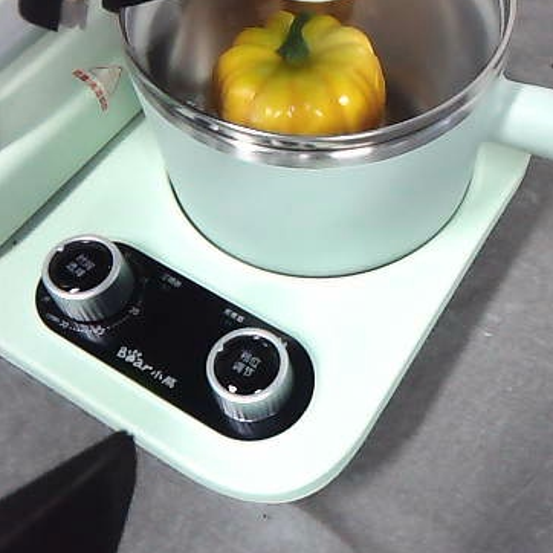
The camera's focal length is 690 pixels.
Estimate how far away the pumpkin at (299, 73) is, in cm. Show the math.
Real size ≈ 7.7 cm
Edge pixels: (216, 73), (382, 73)
Size in the image = 382 - 216 = 166 px
Depth = focal length * real size / size in the image = 690 * 7.7 / 166 = 32.0 cm
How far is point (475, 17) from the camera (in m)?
0.297
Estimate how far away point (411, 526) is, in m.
0.315
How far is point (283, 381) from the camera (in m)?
0.270
